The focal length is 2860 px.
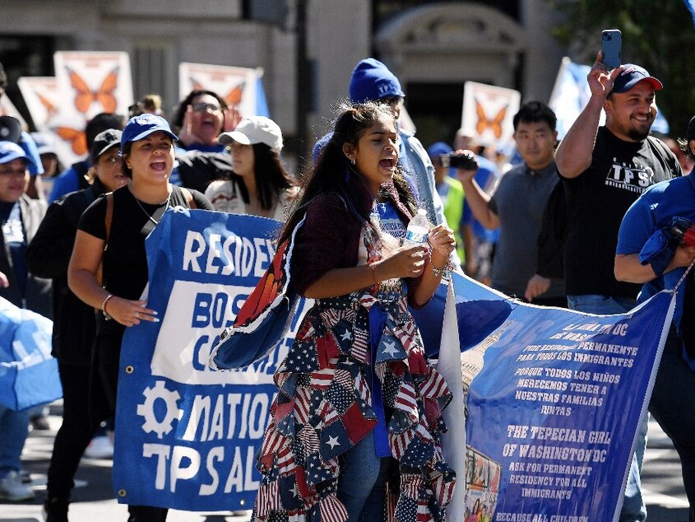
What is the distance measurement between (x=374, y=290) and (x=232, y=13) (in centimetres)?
4157

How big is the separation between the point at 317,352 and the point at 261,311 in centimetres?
27

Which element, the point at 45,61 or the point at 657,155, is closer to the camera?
the point at 657,155

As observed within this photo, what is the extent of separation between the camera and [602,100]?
11.4 m

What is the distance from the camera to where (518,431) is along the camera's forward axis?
9.78 meters

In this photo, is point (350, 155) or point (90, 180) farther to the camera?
point (90, 180)

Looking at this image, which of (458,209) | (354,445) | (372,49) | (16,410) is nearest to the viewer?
(354,445)

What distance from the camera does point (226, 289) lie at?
12.3 metres

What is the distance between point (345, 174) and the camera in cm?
964

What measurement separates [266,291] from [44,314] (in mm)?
7835

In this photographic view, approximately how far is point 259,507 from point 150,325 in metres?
2.53

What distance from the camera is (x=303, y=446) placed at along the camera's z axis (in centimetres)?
927

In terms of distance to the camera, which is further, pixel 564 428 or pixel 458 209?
pixel 458 209

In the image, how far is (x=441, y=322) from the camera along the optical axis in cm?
1005

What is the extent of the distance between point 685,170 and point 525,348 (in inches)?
354

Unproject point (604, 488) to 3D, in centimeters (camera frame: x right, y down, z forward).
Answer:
(85, 76, 950)

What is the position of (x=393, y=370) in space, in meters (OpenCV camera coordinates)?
(0.15, 0.36, 9.35)

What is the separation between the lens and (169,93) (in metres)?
50.9

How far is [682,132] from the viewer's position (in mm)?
44637

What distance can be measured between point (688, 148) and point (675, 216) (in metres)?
0.40

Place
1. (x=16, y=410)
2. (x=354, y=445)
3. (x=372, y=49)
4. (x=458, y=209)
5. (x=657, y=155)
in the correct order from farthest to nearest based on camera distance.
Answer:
1. (x=372, y=49)
2. (x=458, y=209)
3. (x=16, y=410)
4. (x=657, y=155)
5. (x=354, y=445)

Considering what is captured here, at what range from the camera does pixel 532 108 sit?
52.8ft

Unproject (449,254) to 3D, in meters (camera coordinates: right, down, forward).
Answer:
(0.33, -0.02, 9.28)
